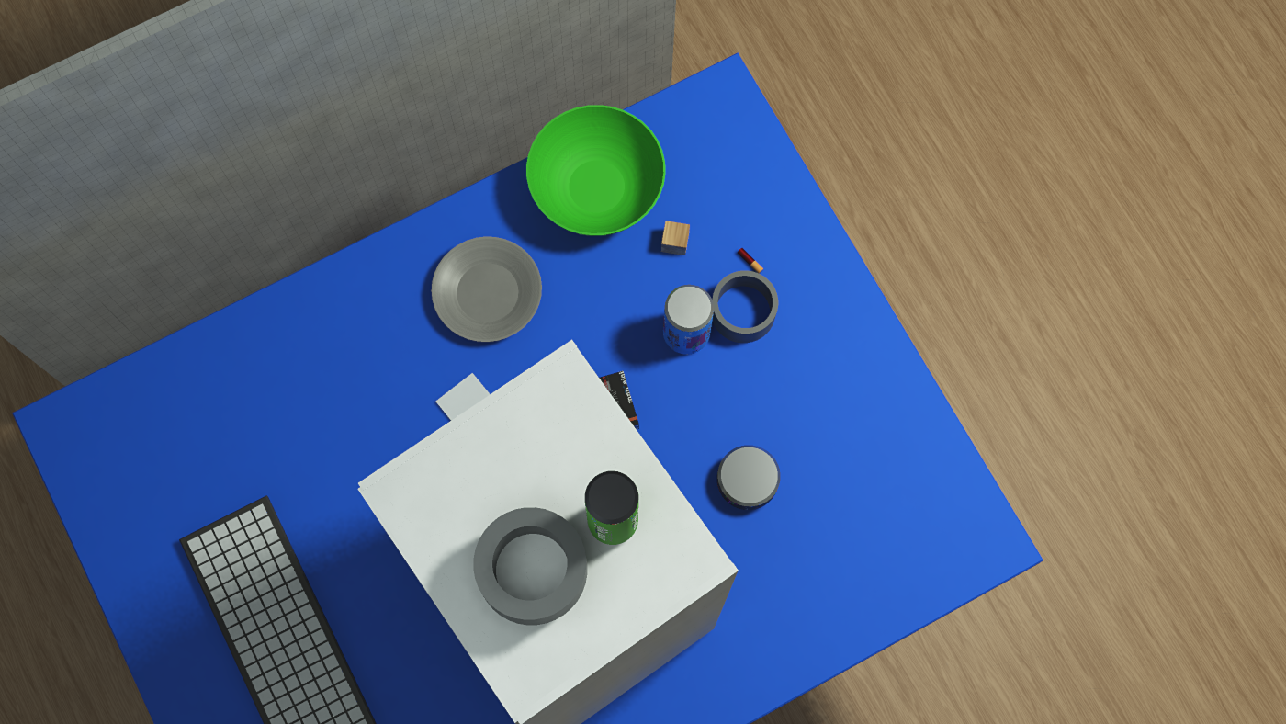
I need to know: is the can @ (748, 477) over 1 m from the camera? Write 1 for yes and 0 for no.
1
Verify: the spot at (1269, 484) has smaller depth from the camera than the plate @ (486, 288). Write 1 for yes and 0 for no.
0
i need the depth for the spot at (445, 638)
I'd estimate 2.31 m.
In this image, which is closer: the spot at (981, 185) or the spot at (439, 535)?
The spot at (439, 535), I think.
